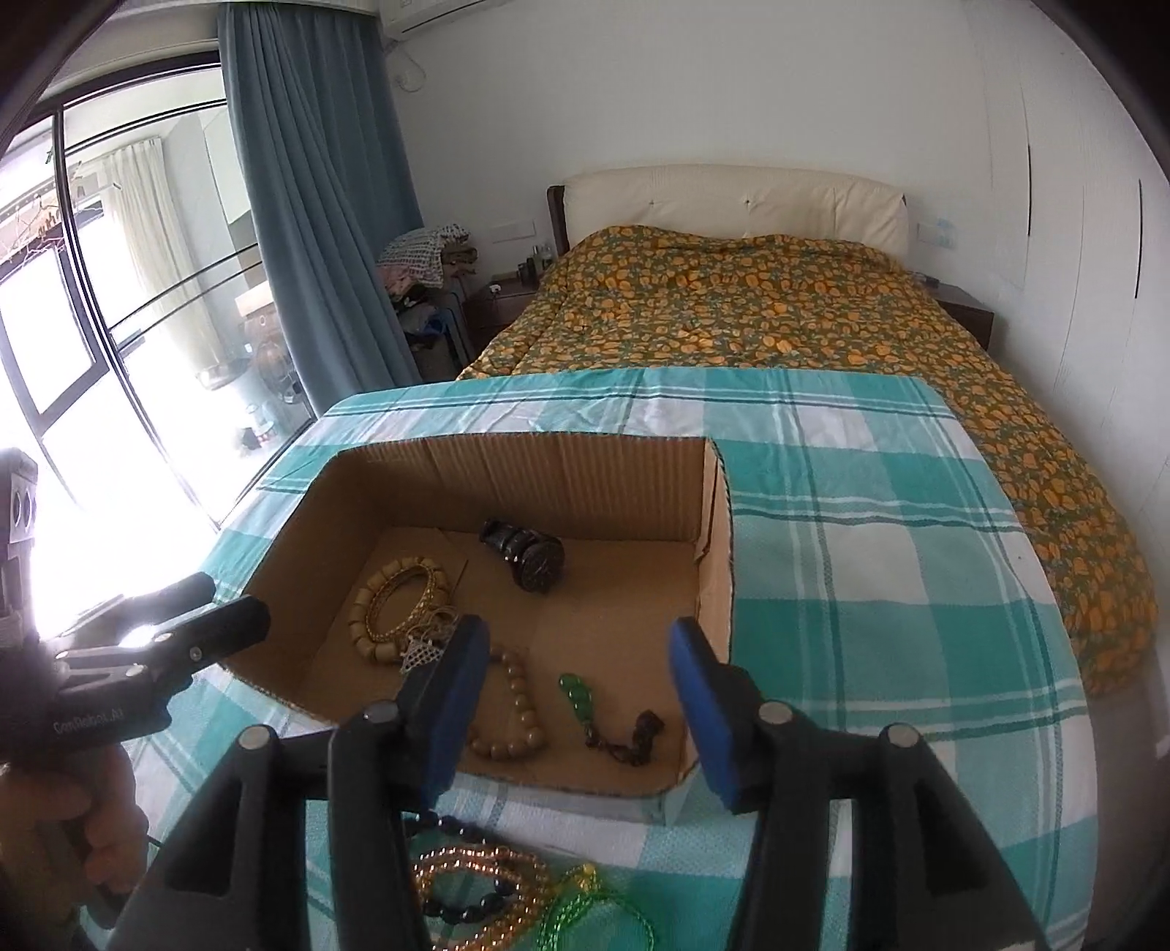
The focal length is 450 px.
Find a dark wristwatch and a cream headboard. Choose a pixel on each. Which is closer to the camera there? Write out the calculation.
Dark wristwatch: pixel (534, 556), depth ~ 28.3 cm
Cream headboard: pixel (696, 200), depth ~ 160.0 cm
Comparison: 28.3 < 160.0
Answer: dark wristwatch
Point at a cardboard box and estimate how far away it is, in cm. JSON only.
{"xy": [640, 513], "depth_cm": 30.6}
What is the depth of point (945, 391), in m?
0.865
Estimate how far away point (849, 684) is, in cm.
21.4
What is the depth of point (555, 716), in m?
0.238
